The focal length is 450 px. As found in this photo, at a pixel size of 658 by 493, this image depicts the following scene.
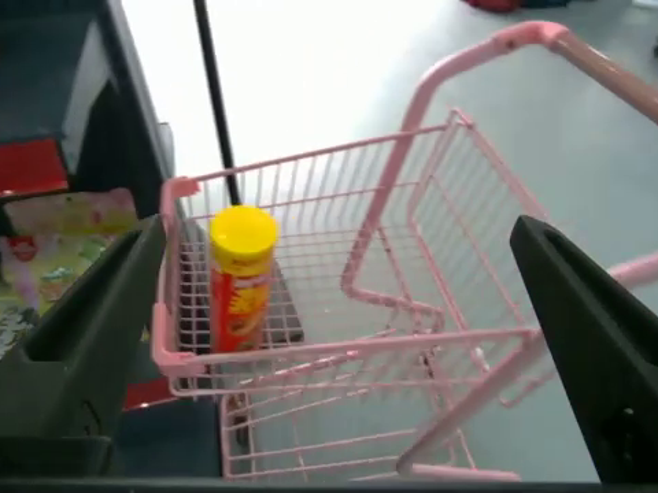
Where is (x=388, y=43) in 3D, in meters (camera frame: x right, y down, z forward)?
(0.343, -1.190, 2.673)

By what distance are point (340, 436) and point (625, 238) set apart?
1.337 metres

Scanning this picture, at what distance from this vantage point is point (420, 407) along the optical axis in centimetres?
116.5

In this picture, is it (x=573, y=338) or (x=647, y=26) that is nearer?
(x=573, y=338)

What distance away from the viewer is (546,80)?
97.13 inches

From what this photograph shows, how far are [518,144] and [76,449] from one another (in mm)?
2267

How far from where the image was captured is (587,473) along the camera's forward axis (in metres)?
1.103

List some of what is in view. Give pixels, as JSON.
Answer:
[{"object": "cart", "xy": [468, 151]}]

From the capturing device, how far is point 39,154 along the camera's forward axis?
1.178ft

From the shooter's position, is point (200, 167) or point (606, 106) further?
point (606, 106)

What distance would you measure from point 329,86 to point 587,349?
95.19 inches

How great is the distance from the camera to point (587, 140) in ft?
6.958

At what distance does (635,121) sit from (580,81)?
384 mm

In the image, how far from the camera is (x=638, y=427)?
79 mm

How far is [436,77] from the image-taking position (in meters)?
0.667

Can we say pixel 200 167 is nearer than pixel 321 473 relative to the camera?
No

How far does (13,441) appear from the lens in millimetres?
61

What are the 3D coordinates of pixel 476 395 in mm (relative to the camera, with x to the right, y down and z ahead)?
(165, 169, 523)
